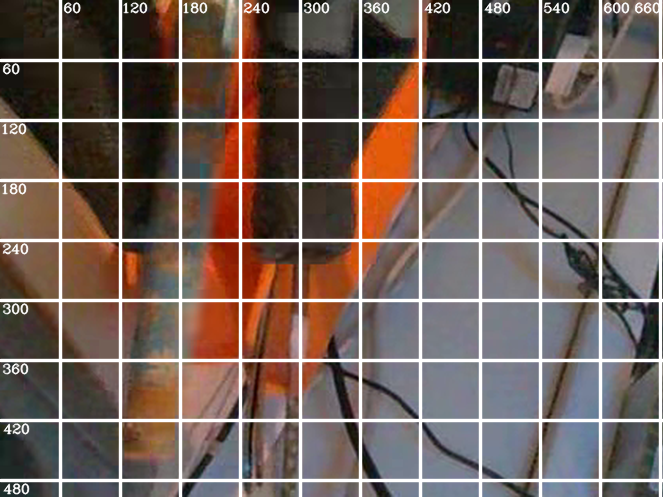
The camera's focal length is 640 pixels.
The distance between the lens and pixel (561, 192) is 548 mm.
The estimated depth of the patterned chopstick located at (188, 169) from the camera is 79 mm.
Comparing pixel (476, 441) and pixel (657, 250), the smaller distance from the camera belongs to pixel (476, 441).
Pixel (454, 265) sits 497 mm from the camera.
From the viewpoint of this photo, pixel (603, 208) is 542 mm away.
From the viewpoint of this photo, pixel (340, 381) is 388 mm away.
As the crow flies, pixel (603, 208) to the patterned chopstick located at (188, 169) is 523 mm.
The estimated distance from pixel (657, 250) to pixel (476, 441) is 215 mm.
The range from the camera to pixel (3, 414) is 220 mm.
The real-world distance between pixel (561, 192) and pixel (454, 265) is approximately 125 mm.
